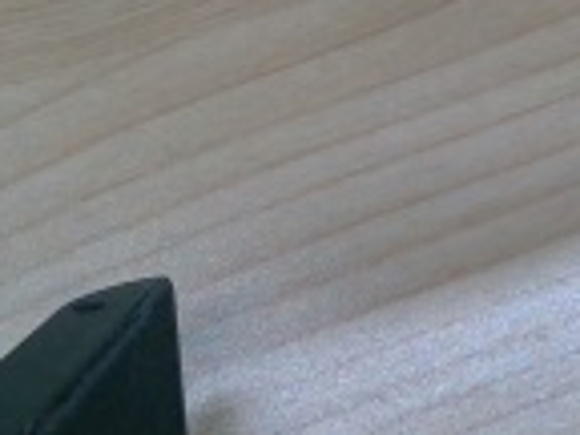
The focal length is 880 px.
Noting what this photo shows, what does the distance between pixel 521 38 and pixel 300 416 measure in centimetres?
7.0

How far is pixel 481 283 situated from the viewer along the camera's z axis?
11.5 centimetres

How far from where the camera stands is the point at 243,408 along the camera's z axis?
110mm

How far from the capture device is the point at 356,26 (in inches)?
5.58

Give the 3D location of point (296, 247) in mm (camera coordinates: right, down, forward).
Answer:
(1, 4, 121)

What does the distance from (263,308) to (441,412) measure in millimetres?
27

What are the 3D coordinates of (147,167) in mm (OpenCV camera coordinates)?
(-20, -7, 132)

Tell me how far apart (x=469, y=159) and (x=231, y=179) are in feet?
0.11

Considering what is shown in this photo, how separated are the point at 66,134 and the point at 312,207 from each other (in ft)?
0.13

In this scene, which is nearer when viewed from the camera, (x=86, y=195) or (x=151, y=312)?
(x=151, y=312)

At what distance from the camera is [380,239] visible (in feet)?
0.40

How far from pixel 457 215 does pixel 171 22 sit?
0.189ft

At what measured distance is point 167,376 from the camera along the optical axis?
0.294ft

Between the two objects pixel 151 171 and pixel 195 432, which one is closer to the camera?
pixel 195 432

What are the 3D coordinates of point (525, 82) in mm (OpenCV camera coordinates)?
(36, -21, 132)

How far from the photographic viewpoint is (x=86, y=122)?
0.450 feet

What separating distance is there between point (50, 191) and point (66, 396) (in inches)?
2.58

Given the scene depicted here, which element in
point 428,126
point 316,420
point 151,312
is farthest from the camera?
point 428,126

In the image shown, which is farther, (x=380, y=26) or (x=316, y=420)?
(x=380, y=26)

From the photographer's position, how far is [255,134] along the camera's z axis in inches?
5.21

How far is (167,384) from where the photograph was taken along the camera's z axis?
89mm

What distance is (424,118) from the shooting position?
130 millimetres

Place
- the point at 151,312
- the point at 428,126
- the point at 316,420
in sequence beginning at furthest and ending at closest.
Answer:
the point at 428,126 > the point at 316,420 > the point at 151,312
